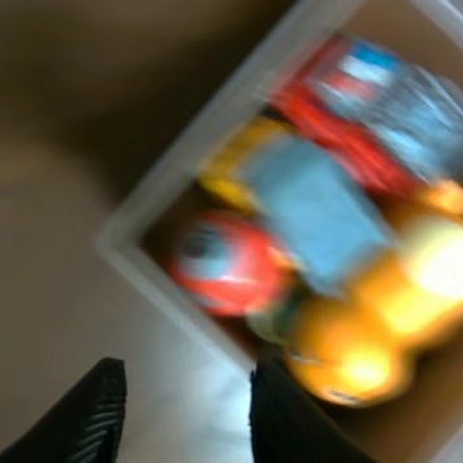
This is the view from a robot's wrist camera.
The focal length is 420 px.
Q1. If I poke the right side of the round red toy located at (226,265), as seen in the image, does it move closer to the yellow toy located at (439,278)?
A1. No.

Q2. If a caption for this image read 'the round red toy located at (226,265) is on the left, the yellow toy located at (439,278) is on the right', would the caption contain an error?
A2. No.

